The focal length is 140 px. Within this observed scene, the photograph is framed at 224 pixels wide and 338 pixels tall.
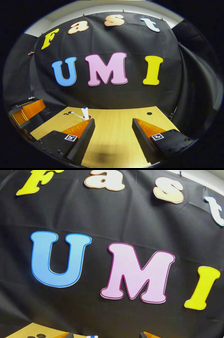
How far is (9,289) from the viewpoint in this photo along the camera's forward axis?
22.58 inches

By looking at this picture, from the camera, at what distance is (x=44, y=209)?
26.67 inches

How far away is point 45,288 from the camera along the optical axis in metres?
0.621

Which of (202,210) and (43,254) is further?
(202,210)

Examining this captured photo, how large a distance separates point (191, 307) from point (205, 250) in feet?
1.290

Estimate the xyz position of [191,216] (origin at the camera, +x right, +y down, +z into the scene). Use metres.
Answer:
(0.488, -0.284, 0.704)

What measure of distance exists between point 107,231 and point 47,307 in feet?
1.873

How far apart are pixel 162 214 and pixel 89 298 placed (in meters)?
0.665

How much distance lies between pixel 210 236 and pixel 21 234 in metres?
1.140

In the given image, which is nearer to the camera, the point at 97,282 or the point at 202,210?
the point at 97,282

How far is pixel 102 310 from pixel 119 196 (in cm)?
73.1

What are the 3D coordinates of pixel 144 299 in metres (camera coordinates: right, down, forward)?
(0.170, 0.263, 0.639)

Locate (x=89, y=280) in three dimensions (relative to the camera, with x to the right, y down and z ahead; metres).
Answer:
(-0.108, 0.148, 0.639)

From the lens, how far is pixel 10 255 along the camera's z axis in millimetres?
609

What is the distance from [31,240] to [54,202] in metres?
0.281

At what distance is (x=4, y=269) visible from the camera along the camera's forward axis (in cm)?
58.6

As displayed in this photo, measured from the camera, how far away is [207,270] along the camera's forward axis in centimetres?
65.2

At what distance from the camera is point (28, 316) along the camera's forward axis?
60.8 centimetres

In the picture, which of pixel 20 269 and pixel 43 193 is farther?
pixel 43 193

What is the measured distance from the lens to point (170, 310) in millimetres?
641

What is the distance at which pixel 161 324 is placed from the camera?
63.4cm
